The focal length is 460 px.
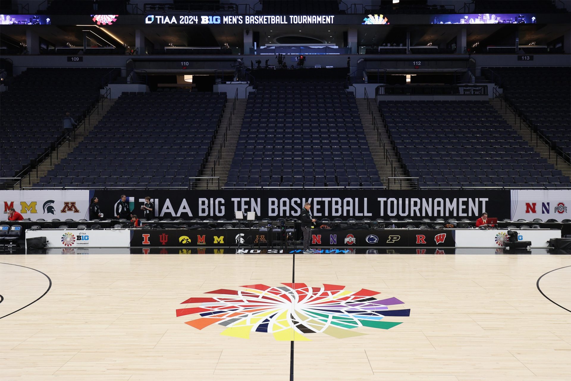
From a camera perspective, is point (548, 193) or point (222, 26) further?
point (222, 26)

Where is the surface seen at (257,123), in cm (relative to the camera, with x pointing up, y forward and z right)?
(345, 2373, -141)

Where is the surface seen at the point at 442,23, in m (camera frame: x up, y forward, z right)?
(10.57, 29.44, 9.98)

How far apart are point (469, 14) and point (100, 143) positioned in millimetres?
23345

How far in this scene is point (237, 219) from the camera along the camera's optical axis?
1606cm

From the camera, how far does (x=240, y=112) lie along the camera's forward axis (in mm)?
25844

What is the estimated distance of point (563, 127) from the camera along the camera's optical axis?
23.1m

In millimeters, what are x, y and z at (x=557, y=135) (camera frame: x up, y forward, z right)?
(2636, 22391, 13151)

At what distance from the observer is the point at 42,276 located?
10820mm

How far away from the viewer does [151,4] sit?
1236 inches

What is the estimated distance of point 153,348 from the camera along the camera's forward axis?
6195 millimetres

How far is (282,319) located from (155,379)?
264 centimetres

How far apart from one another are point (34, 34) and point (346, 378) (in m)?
34.0

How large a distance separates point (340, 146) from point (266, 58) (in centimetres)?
1192

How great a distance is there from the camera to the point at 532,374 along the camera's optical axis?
532cm

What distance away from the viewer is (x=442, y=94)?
88.1 feet

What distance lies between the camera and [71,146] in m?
22.6

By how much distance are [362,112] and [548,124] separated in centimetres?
938

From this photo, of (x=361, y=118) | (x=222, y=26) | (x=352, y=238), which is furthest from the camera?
(x=222, y=26)

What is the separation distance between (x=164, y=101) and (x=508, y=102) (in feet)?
63.8

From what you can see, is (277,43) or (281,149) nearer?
(281,149)

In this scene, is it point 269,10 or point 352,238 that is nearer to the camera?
point 352,238

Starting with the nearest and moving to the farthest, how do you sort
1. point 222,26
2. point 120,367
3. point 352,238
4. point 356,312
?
1. point 120,367
2. point 356,312
3. point 352,238
4. point 222,26
